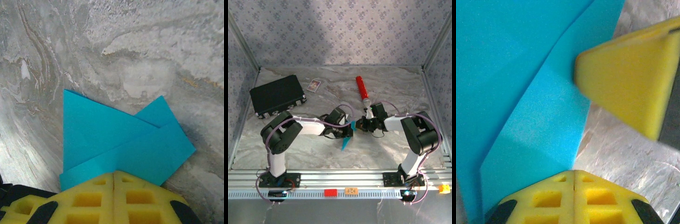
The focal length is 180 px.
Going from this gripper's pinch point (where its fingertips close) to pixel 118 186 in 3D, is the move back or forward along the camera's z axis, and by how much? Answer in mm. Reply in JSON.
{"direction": "back", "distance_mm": 19}

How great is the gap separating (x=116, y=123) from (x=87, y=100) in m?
0.023

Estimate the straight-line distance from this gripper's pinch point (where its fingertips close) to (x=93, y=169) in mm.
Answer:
20

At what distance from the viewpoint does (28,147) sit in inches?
7.89

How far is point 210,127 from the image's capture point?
2.26 inches

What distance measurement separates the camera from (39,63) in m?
0.141

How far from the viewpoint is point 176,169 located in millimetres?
68

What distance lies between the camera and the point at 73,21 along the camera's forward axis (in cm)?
9.9

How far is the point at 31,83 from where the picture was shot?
160 millimetres

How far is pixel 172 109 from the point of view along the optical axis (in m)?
0.066

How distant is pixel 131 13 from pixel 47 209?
7.7 centimetres

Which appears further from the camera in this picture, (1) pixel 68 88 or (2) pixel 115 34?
(1) pixel 68 88

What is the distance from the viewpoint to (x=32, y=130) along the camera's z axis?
18.1 cm

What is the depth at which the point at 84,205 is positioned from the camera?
0.073 m

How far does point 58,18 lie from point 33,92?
0.074 metres

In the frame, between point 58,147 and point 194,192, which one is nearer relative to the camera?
point 194,192

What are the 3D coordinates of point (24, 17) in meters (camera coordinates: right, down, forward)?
(-0.071, -0.076, 0.146)

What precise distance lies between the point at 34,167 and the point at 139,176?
155 mm

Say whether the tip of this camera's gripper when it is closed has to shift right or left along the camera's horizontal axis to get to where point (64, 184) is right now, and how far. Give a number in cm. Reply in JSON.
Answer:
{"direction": "left", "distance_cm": 3.8}

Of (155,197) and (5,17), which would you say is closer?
(155,197)

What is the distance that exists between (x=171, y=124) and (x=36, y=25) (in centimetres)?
12.2

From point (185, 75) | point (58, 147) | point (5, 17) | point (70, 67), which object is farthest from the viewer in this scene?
point (5, 17)

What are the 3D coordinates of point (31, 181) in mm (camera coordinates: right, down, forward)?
(-98, 85, 219)

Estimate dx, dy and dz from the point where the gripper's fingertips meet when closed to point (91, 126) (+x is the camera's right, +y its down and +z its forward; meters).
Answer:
(-0.013, -0.028, 0.009)

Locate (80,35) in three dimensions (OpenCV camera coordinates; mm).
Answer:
(-17, -41, 97)

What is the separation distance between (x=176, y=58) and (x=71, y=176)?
4.23 inches

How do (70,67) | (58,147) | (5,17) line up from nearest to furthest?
(70,67) < (58,147) < (5,17)
